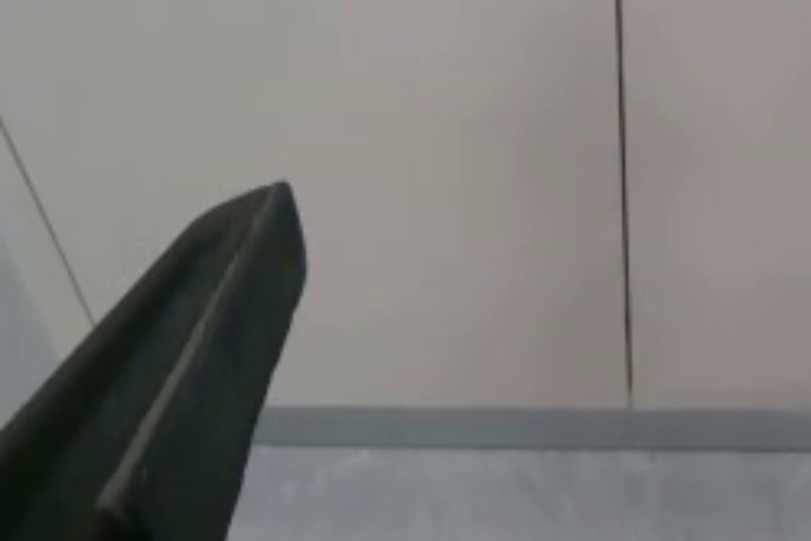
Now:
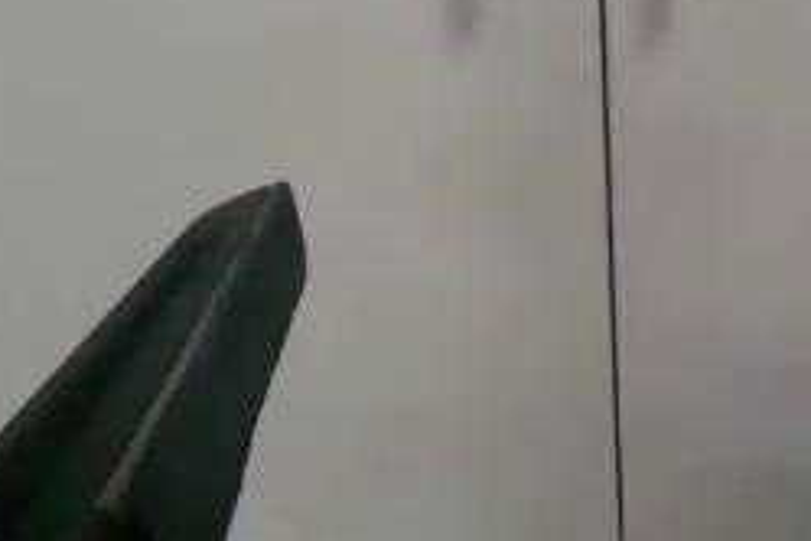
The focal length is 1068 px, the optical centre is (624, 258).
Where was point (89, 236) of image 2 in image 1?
[196, 75]
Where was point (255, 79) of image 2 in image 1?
out of view
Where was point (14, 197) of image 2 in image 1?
[139, 39]
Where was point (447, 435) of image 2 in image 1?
[482, 265]
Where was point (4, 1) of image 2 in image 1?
out of view
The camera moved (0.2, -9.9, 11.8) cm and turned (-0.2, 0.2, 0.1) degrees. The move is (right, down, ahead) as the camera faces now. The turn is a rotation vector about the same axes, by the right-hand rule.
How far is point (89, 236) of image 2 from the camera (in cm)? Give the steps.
In image 1: (196, 75)
Lens distortion: small
With the camera's turn undone = (196, 75) rotated by (0.2, -0.2, -0.1) degrees = (191, 72)
Disparity in y = 72 - 236 = -164 px
Pixels from centre = 72 - 258 = -186 px
Depth = (focal length × move down - pixels from centre × move ahead) / disparity = (1068 × (-9.9) - (-186) × 11.8) / (-164) = (-10573.2 - (-2194.8)) / (-164) = -8378.4 / (-164) = 51.1 cm
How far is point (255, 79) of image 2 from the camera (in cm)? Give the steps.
In image 1: out of view, so can't triangulate
Estimated depth ≈ 44.9 cm
